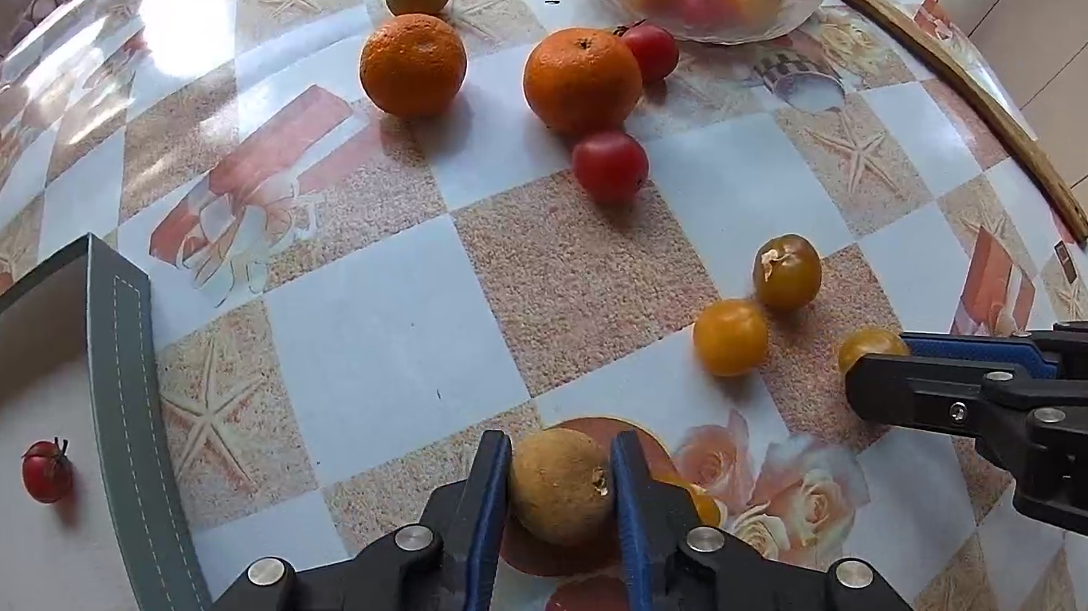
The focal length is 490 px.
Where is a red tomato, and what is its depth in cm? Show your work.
Location: (611, 164)
Edges: (573, 167), (648, 167)
Size in pixels = 648 - 573 = 75 px
Actual size ≈ 2.3 cm
Depth = focal length · actual size / size in pixels = 490 · 2.3 / 75 = 15.0 cm
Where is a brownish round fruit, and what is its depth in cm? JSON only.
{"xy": [788, 265], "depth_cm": 13.2}
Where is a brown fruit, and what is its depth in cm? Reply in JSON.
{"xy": [558, 480], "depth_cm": 10.4}
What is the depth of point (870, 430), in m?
0.138
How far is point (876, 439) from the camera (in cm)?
13.7
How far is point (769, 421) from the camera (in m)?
0.137
